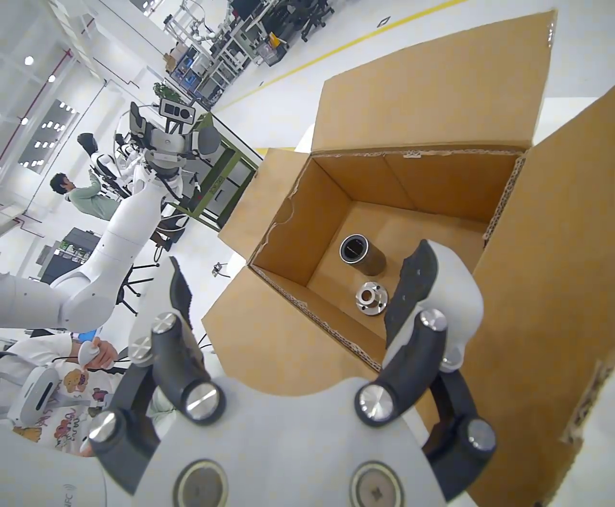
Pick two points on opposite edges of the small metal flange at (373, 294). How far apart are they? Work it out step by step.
True size: about 5.5 cm
Edge pixels: (362, 312), (380, 285)
Size in the image = sqrt((380 - 362)^2 + (312 - 285)^2) = 32 px
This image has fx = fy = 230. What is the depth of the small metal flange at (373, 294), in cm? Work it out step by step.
Depth = focal length * true size / size in the image = 230 * 5.5 / 32 = 39.5 cm
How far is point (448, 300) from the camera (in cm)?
7.5
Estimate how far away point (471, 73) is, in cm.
20.4
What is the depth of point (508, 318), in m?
0.15
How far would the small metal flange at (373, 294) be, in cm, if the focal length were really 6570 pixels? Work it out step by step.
Depth = focal length * true size / size in the image = 6570 * 5.5 / 32 = 1129.2 cm
